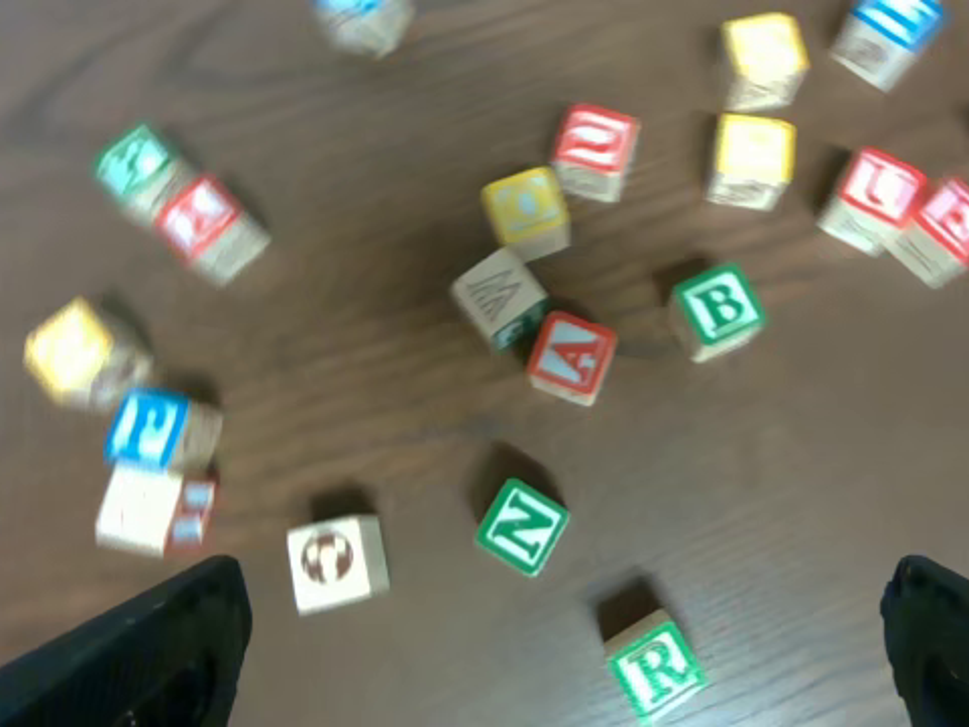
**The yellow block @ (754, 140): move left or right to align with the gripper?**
Left

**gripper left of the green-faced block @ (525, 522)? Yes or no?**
No

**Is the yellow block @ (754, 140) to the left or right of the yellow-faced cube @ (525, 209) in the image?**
Right

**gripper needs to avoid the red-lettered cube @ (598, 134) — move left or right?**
Left

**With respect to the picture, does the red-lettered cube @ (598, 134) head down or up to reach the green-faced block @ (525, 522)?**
Down

